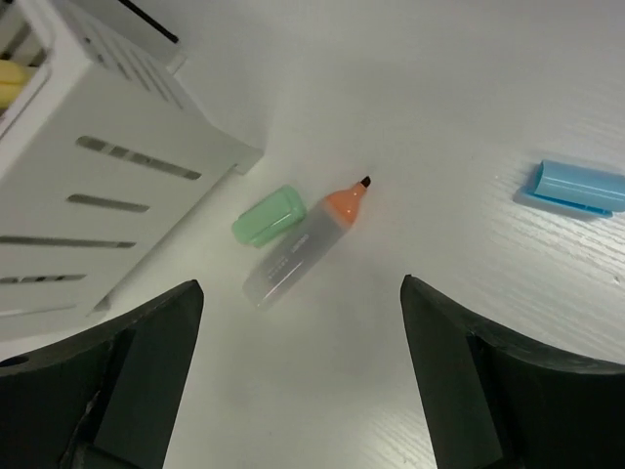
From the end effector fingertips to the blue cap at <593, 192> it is 141mm.
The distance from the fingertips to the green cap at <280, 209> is 90mm.
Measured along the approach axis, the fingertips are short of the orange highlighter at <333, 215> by 77mm.
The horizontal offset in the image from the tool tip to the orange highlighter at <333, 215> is 17mm right.
